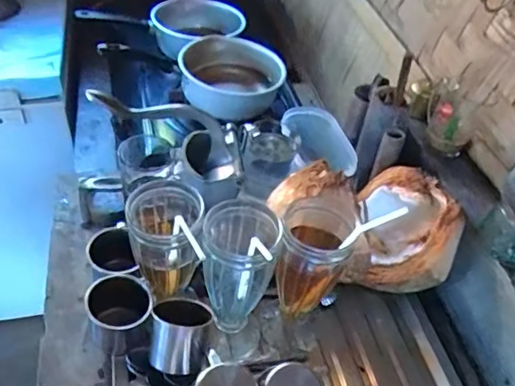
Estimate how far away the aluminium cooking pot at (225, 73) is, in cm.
97.0
